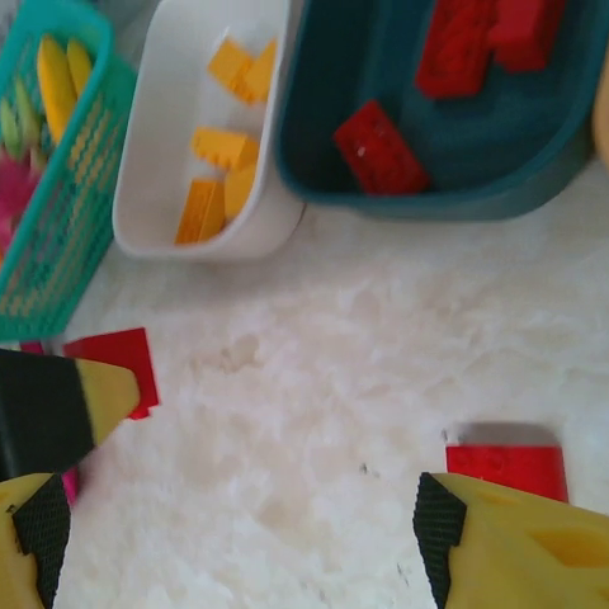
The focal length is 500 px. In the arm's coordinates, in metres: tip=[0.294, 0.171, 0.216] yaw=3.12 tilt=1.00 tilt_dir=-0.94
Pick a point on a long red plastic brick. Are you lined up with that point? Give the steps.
Long red plastic brick: pixel (523, 468)
Spot straight below the gripper: (523, 471)
Error right in the picture: about 0.000 m
Error up in the picture: about 0.001 m
Picture right, in the arm's axes = (cos(yaw), sin(yaw)) = (cos(3.12), sin(3.12)) = (-1.000, 0.022)
Picture up, in the arm's axes = (-sin(yaw), cos(yaw)) = (-0.022, -1.000)
Move = error right * picture right + error up * picture up = 0.000 * (-1.000, 0.022) + 0.001 * (-0.022, -1.000) = (0.000, -0.001) m
New position = tip + move = (0.294, 0.171) + (0.000, -0.001) = (0.294, 0.170) m
Distance to move = sqrt(0.000^2 + (-0.001)^2) = 0.001 m
Lined up (within 0.02 m)? 0.001 < 0.02, so yes
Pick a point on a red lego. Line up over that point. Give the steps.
Red lego: pixel (373, 149)
Spot straight below the gripper: (523, 471)
Error right in the picture: about -0.052 m
Error up in the picture: about 0.186 m
Picture right, in the arm's axes = (cos(yaw), sin(yaw)) = (cos(3.12), sin(3.12)) = (-1.000, 0.022)
Picture up, in the arm's axes = (-sin(yaw), cos(yaw)) = (-0.022, -1.000)
Move = error right * picture right + error up * picture up = -0.052 * (-1.000, 0.022) + 0.186 * (-0.022, -1.000) = (0.048, -0.187) m
New position = tip + move = (0.294, 0.171) + (0.048, -0.187) = (0.342, -0.016) m
Distance to move = sqrt(0.048^2 + (-0.187)^2) = 0.193 m
Lined up before the move (within 0.02 m)? 0.193 >= 0.02, so no
